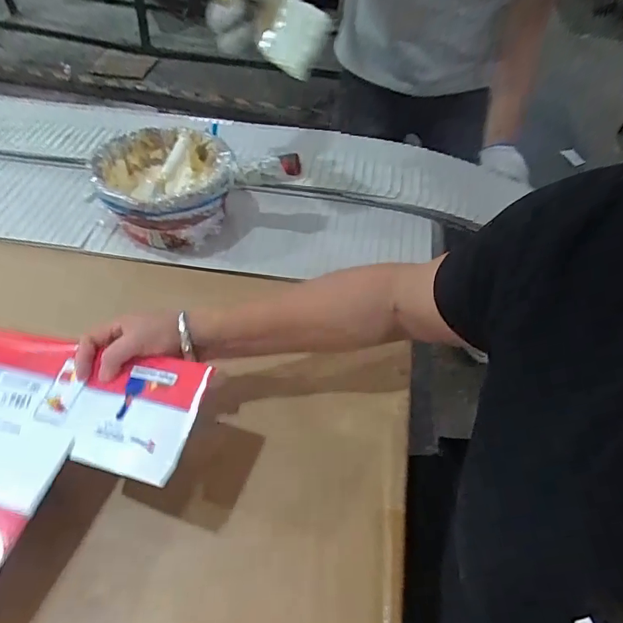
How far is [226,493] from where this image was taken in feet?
1.54

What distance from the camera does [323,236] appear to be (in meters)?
0.72

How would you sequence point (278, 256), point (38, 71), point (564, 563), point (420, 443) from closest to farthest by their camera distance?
point (564, 563) → point (420, 443) → point (278, 256) → point (38, 71)

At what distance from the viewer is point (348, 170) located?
2.615 feet

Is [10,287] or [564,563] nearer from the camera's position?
[564,563]

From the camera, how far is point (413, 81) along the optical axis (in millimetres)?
980

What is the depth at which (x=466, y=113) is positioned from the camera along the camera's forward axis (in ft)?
4.31

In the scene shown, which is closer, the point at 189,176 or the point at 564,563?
the point at 564,563

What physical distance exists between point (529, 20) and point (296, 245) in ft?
1.84

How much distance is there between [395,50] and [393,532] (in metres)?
0.91

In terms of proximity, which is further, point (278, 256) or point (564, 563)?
point (278, 256)

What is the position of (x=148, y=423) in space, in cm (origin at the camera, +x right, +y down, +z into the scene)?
(-14.3, 9.8, 40.0)

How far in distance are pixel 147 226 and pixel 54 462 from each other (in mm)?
340

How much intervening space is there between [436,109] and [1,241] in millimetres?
1066

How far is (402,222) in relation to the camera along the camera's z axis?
2.495 ft

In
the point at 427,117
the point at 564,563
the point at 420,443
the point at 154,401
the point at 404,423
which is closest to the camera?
the point at 564,563

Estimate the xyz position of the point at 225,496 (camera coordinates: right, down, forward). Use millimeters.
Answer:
(-88, 189, 467)

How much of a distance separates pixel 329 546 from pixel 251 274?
0.37 meters

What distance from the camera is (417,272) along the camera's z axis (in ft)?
1.48

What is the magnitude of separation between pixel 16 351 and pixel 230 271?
0.929ft

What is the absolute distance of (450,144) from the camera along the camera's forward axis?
53.49 inches

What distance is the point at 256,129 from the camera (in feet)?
2.77

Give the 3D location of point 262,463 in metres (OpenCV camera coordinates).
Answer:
(-0.051, 0.158, 0.475)
